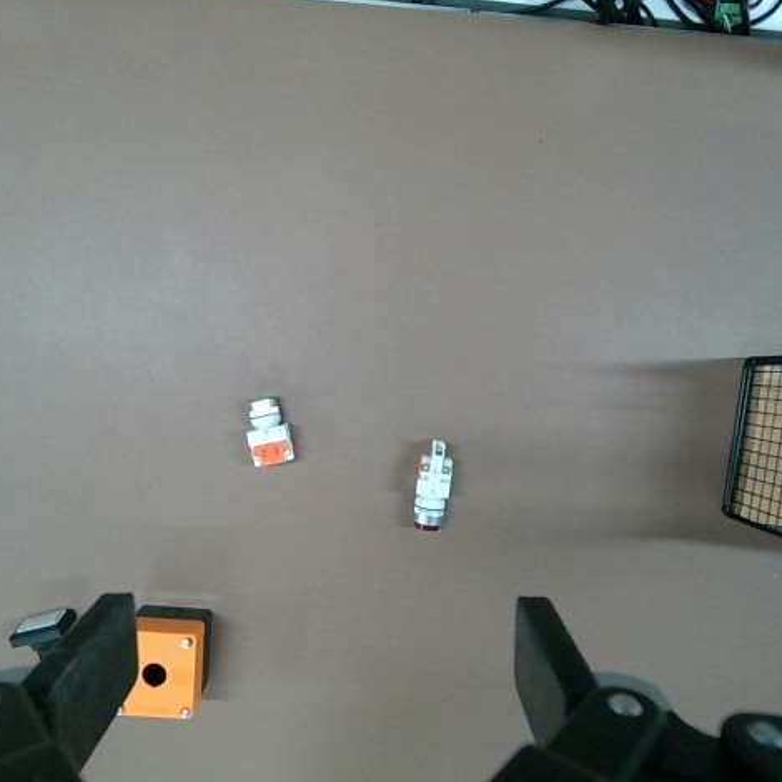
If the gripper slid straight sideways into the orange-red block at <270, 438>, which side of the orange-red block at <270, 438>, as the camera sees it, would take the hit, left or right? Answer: right
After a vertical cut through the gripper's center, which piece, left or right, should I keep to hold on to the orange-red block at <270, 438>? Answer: left
